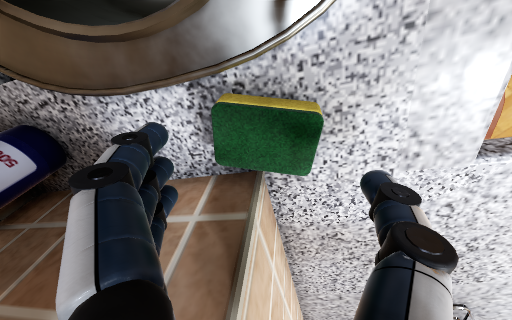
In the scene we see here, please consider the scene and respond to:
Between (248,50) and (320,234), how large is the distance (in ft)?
0.842

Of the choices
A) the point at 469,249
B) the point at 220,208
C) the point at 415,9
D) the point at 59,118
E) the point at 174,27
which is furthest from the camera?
the point at 469,249

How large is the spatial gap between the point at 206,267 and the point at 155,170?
0.088 meters

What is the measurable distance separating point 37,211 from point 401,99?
46.5 cm

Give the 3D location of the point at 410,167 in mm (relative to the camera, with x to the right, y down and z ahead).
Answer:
(161, 8, 213)

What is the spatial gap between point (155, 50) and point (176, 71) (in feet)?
0.075

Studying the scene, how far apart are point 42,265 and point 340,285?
1.384ft

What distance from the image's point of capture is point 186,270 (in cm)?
15.9

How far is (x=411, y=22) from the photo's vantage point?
14.6cm

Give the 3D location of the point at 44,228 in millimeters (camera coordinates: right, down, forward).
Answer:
(-259, 84, 251)

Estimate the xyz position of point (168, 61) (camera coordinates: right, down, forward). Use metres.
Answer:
(-0.079, -0.089, 0.184)

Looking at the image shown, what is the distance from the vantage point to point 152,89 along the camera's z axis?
199mm

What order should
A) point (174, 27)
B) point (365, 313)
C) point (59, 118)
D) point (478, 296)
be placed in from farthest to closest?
point (478, 296) > point (59, 118) > point (174, 27) > point (365, 313)

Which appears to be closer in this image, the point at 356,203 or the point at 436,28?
the point at 436,28

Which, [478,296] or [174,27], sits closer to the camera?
[174,27]

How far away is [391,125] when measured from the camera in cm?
19.1

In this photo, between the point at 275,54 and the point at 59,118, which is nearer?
the point at 275,54

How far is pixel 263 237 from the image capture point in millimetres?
213

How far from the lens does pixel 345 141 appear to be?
206mm

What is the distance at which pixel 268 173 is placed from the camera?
0.244 metres

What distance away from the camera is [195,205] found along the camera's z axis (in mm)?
220

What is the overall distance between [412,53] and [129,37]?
0.230 m

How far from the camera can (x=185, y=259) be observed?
168 mm
